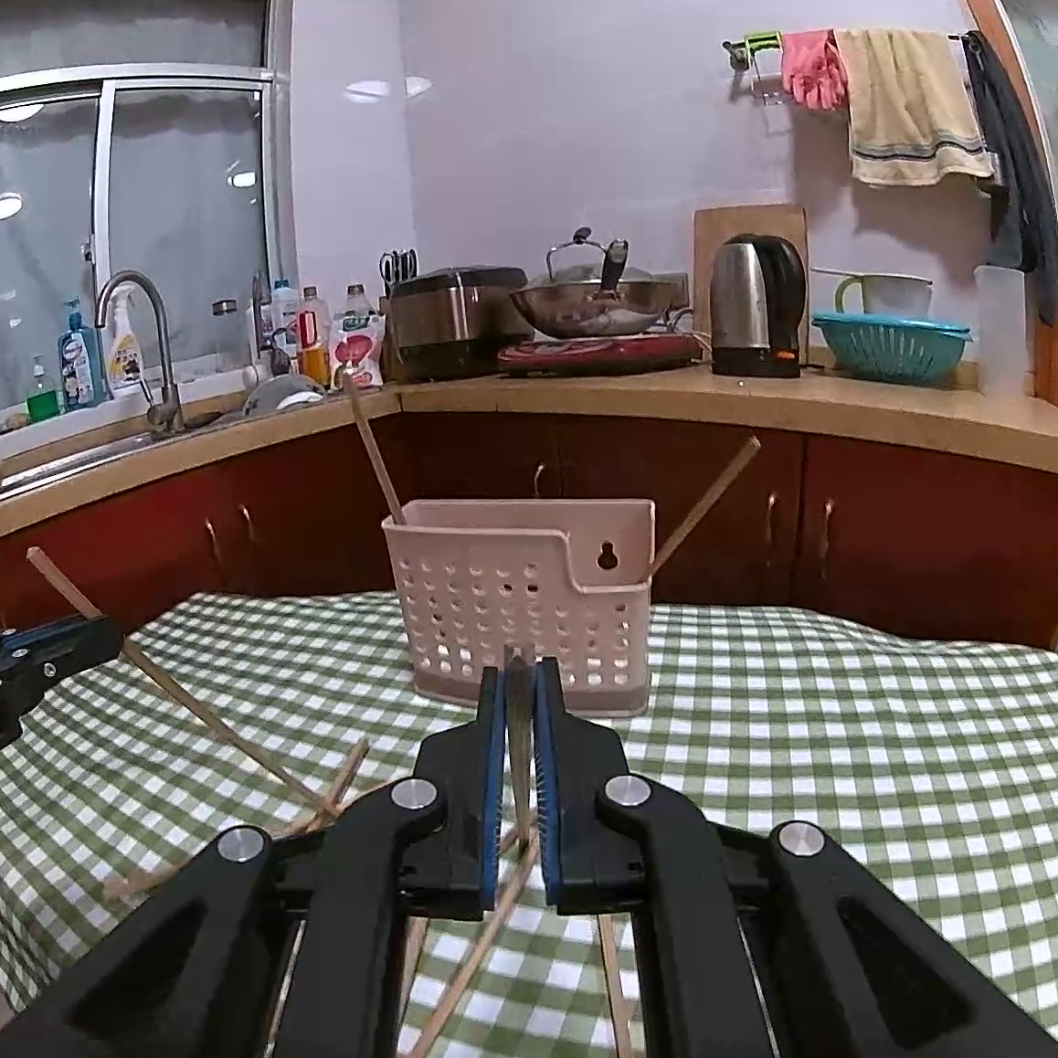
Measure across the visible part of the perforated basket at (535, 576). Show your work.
Physical size ~ 17.7 cm
Edges: (401, 607), (648, 607)
Apparent size = 648 - 401 = 247 px
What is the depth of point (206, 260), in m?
1.286
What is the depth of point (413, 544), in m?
0.380
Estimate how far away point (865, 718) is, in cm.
33.7
